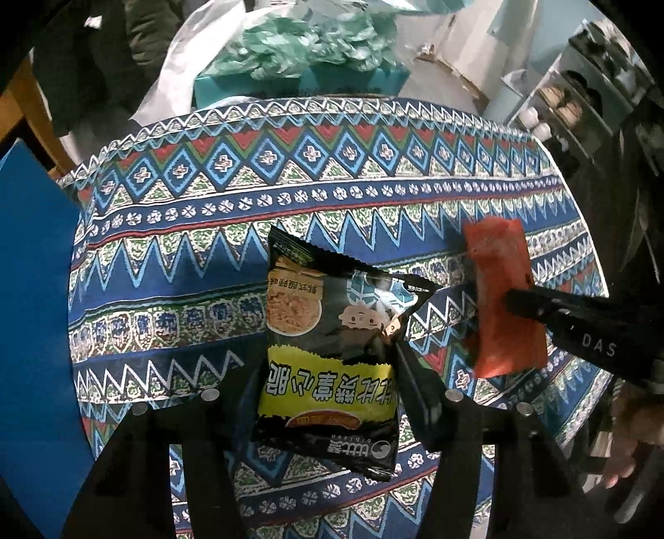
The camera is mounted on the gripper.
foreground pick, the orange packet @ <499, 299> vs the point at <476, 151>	The orange packet @ <499, 299>.
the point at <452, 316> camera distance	17.8 cm.
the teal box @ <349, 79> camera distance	28.9 cm.
